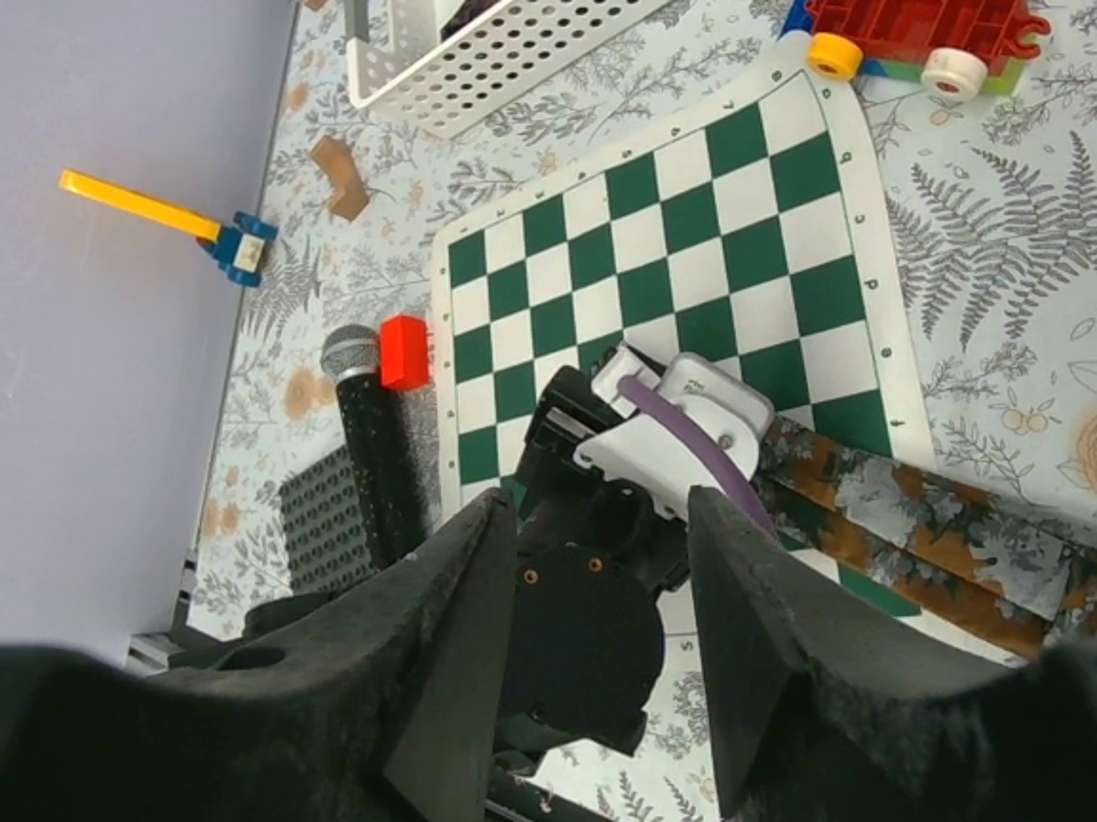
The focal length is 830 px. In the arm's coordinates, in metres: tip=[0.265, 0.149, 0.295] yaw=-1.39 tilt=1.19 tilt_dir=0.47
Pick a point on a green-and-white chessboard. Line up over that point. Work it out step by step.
Green-and-white chessboard: pixel (700, 246)
Spot straight below the gripper: (970, 551)
Gap right in the image ≈ -0.137 m
Gap up in the image ≈ 0.185 m
Image right, in the arm's axes = (cos(yaw), sin(yaw)) = (cos(-1.39), sin(-1.39)) = (0.180, -0.984)
Image up, in the arm's axes = (-sin(yaw), cos(yaw)) = (0.984, 0.180)
Move = gap right × image right + gap up × image up = -0.137 × (0.180, -0.984) + 0.185 × (0.984, 0.180) = (0.157, 0.168) m
Target = tip + move = (0.265, 0.149) + (0.157, 0.168) = (0.422, 0.317) m
Distance to move = √(0.157² + 0.168²) = 0.230 m
Lined up already (within 0.02 m)? 0.230 ≥ 0.02, so no
